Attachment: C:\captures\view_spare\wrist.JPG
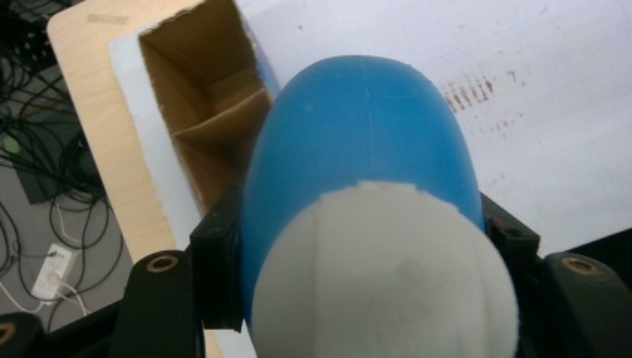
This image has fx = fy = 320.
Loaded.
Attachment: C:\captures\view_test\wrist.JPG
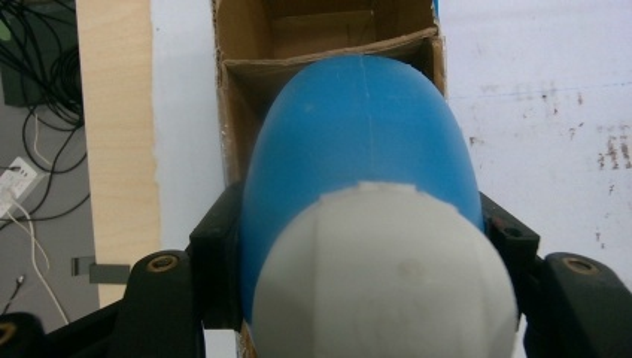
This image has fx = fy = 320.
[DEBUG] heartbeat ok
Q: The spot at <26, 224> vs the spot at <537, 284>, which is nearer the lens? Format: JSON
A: {"answer": "spot at <537, 284>"}
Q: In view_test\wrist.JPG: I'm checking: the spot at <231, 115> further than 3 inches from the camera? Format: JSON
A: {"answer": true}
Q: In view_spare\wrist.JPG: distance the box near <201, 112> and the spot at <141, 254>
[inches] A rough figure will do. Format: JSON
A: {"answer_in": 10}
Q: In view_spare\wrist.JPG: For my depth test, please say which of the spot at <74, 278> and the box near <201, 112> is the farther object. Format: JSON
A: {"answer": "spot at <74, 278>"}
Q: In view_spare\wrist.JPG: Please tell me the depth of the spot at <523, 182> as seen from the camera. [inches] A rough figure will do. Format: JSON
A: {"answer_in": 17}
